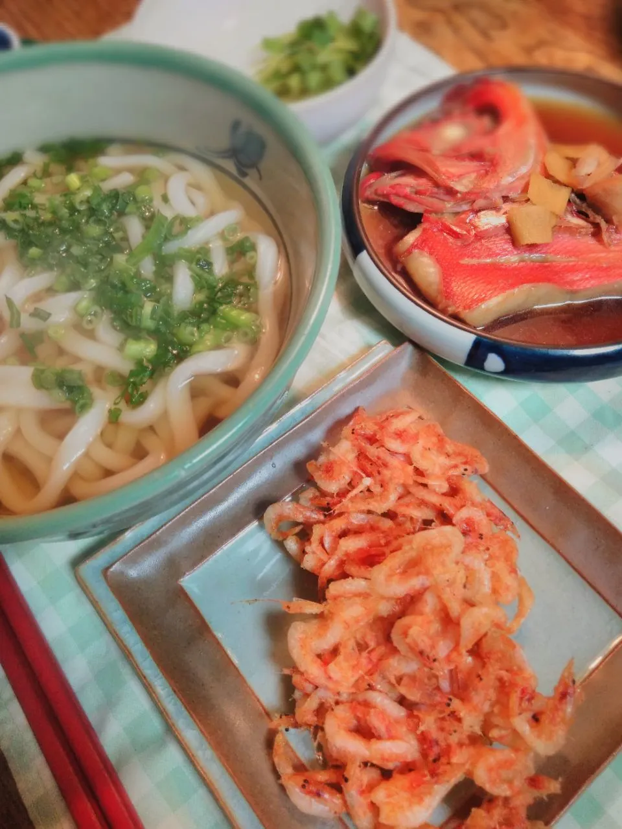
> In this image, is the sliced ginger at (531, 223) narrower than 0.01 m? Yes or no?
no
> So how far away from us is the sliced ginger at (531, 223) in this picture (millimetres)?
414
